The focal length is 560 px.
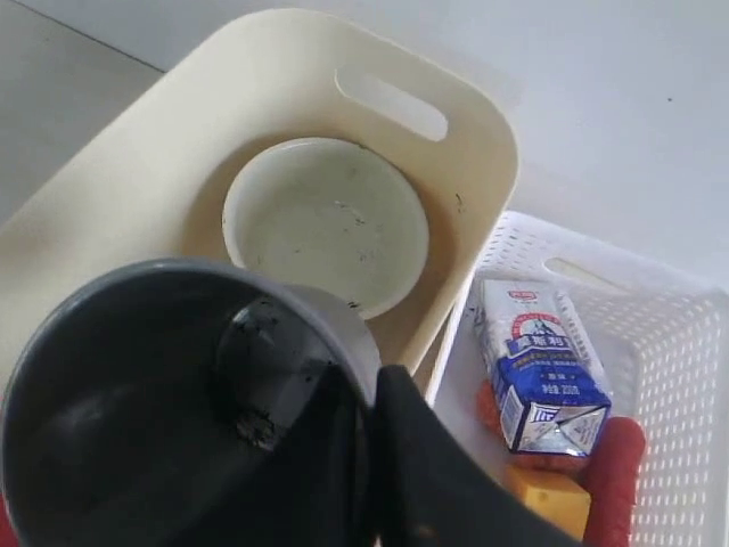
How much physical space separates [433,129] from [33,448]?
0.894ft

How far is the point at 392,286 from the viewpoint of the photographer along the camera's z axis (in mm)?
342

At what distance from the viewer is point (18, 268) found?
0.248m

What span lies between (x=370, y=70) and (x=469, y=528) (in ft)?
0.933

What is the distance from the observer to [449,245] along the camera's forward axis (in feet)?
1.183

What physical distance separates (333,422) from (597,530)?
282mm

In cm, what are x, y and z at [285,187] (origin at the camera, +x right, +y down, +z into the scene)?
(-5.2, -4.3, 37.8)

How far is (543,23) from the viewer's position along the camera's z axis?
0.885 feet

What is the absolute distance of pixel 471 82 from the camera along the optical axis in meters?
0.290

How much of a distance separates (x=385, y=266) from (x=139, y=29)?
266mm

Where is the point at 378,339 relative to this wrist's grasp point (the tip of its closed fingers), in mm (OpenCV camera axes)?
(9, 23, 241)

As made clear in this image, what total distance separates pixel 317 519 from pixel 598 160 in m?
0.301

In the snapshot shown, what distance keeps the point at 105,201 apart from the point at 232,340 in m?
0.153

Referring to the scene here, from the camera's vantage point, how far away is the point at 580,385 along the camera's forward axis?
28.0 cm

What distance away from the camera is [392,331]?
14.32 inches

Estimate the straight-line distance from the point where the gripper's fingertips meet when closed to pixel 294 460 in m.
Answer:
0.042

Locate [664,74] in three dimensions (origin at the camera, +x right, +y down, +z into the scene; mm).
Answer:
(139, -81, 261)

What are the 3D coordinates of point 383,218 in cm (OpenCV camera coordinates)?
(1.4, -2.2, 38.1)

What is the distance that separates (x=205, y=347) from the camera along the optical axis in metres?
0.161

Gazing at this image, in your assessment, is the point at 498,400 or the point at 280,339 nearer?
the point at 280,339

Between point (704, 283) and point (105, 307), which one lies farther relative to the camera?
point (704, 283)

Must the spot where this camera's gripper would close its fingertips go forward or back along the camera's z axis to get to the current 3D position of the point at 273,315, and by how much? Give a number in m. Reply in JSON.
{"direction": "forward", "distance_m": 0.044}

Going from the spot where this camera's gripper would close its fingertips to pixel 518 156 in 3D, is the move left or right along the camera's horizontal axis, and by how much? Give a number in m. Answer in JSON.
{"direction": "right", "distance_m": 0.074}

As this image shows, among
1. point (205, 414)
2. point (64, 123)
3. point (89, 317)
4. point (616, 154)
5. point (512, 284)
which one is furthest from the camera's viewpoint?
point (64, 123)

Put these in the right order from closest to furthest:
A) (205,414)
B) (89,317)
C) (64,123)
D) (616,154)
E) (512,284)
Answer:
1. (89,317)
2. (205,414)
3. (616,154)
4. (512,284)
5. (64,123)

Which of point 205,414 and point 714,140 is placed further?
point 714,140

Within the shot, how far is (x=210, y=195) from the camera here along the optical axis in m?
0.362
